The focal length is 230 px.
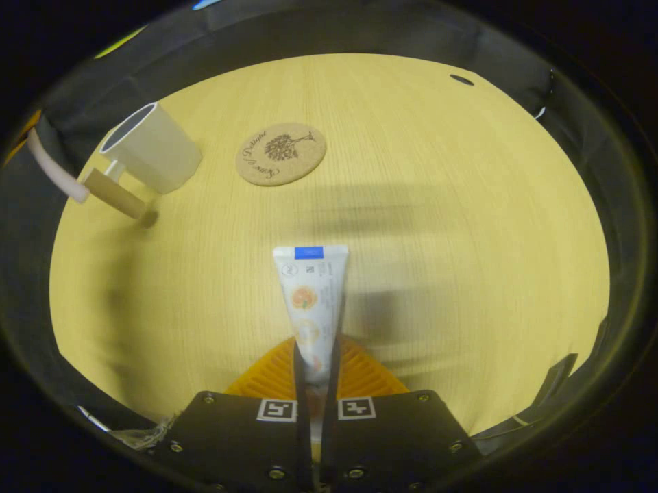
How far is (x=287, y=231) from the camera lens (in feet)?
0.57

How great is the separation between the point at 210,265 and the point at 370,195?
0.15 meters

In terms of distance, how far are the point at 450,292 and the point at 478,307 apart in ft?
0.10

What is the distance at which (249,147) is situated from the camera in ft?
0.68

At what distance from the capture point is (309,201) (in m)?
0.18

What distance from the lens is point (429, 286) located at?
0.15 meters

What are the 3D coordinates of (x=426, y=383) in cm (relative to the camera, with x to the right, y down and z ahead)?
(7.7, 11.3, 12.8)

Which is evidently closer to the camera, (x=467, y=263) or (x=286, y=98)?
(x=467, y=263)

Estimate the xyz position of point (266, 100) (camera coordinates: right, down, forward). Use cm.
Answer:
(-8.0, -23.8, 24.7)

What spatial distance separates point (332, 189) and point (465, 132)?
0.625 ft

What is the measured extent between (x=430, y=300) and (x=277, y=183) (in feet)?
0.54

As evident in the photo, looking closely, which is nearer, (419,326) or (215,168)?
(419,326)

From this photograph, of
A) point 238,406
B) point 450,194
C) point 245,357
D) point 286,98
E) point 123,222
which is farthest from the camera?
point 286,98

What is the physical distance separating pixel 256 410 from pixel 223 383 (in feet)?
0.37

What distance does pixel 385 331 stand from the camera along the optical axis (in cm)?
14.5

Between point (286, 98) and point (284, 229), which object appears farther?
point (286, 98)

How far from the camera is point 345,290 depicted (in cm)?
15.6

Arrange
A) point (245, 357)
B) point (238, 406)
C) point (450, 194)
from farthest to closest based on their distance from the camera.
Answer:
point (450, 194), point (245, 357), point (238, 406)

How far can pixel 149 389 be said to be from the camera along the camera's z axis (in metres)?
0.13

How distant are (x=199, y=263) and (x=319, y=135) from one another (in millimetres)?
180

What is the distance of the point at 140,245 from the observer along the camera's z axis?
18.2cm

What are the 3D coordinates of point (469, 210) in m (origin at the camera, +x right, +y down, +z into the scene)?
(0.123, -0.039, 0.169)

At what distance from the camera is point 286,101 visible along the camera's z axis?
0.24 meters
